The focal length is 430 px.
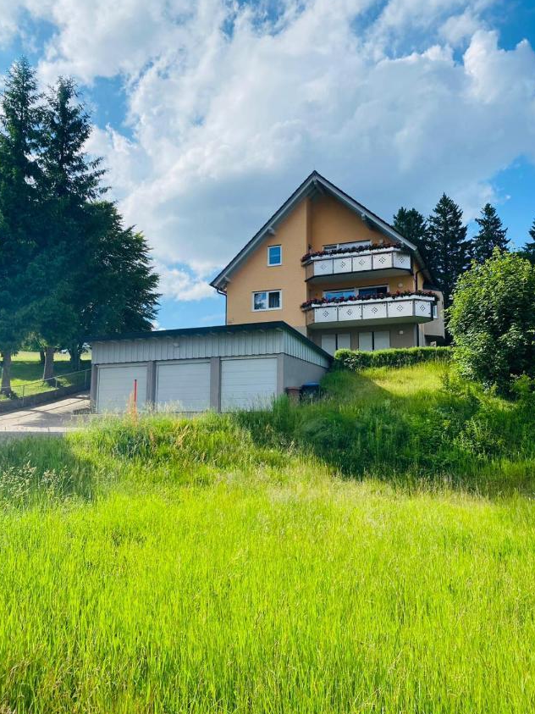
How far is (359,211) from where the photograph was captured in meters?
27.9

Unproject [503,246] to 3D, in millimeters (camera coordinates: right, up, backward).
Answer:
(25327, 11820, -46500)

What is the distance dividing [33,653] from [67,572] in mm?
1009

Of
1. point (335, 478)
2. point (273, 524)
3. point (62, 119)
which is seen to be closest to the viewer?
point (273, 524)

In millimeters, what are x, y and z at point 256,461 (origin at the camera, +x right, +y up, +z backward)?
(-247, -2253, -9251)

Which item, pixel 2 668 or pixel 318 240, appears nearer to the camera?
pixel 2 668

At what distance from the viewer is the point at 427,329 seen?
29.3 meters

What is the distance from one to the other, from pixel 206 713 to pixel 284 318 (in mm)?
27514

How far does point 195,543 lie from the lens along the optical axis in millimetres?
4194

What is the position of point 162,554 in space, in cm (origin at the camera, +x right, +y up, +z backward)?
(-95, -178, -385)

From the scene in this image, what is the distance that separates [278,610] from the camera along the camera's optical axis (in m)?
2.91

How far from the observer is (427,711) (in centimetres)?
210

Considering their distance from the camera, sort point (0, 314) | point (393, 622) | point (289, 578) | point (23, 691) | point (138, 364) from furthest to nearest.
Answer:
point (0, 314) → point (138, 364) → point (289, 578) → point (393, 622) → point (23, 691)

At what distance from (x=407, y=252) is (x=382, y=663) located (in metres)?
27.4

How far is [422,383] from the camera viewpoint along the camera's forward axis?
17.7 m

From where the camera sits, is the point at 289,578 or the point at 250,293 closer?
the point at 289,578

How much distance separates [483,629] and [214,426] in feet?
28.3

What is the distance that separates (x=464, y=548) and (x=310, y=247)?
87.1 ft

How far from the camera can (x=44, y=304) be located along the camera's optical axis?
961 inches

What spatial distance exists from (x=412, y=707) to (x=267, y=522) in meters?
3.00

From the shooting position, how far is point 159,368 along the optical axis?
58.9ft

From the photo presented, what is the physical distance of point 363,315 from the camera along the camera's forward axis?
26.5 m

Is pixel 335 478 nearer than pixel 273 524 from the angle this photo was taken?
No
